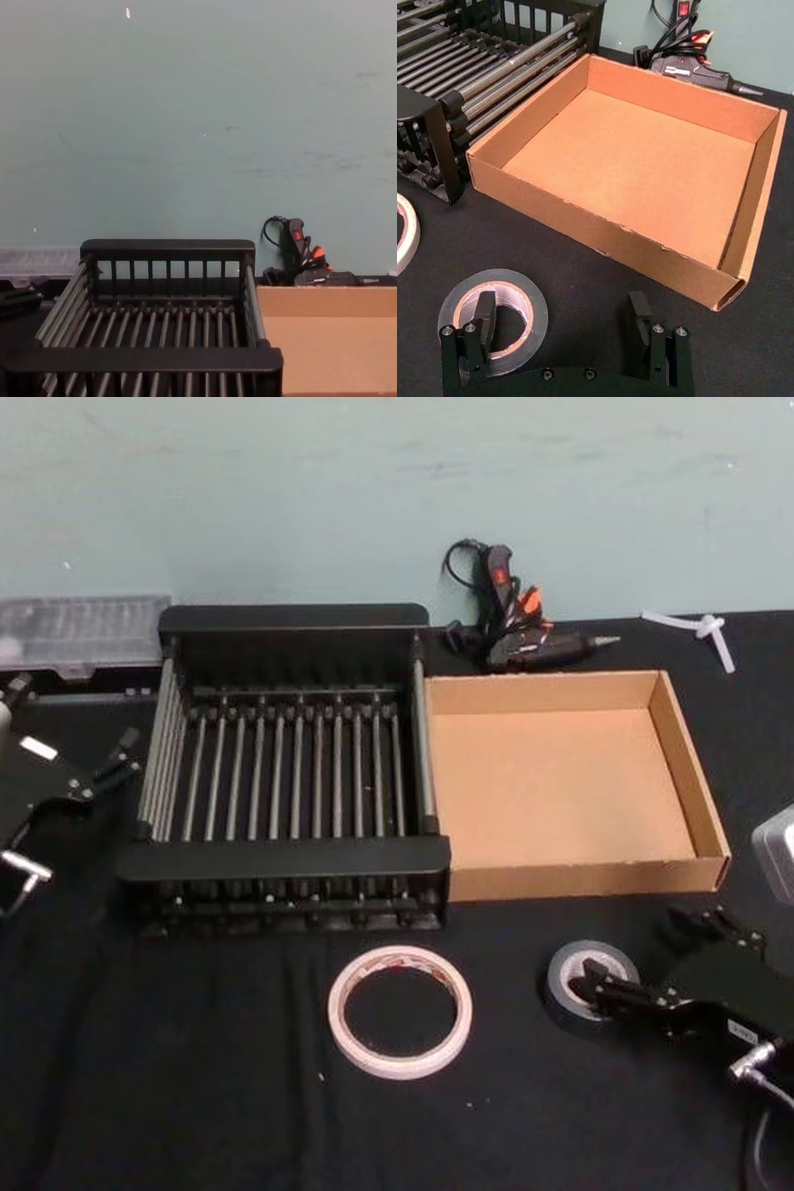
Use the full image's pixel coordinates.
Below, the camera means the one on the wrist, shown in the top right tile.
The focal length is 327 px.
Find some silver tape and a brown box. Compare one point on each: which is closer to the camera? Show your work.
Silver tape: at (535, 298), depth ≈ 19.5 cm
Brown box: at (557, 215), depth ≈ 23.0 cm
Depths: 19.5 < 23.0
Closer: silver tape
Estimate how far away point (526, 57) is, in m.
0.270
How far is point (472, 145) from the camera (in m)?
0.260
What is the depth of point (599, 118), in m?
0.340
